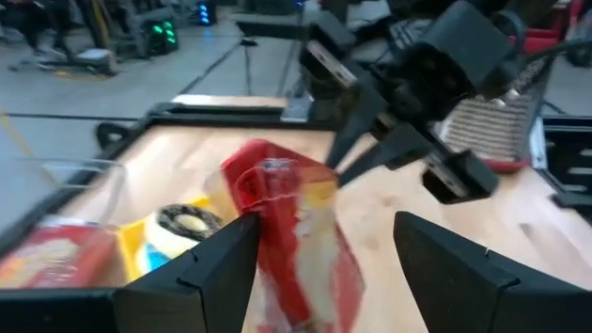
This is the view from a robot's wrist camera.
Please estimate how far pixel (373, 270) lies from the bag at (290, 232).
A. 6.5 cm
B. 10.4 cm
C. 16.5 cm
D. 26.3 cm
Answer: D
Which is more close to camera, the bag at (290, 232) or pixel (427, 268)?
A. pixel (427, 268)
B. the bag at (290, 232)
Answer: A
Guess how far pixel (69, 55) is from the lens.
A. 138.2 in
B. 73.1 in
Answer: A
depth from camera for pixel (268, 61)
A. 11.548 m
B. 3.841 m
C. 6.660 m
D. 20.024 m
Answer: B
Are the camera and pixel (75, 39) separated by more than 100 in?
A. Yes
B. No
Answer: A
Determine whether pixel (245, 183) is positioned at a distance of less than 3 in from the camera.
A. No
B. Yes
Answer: A
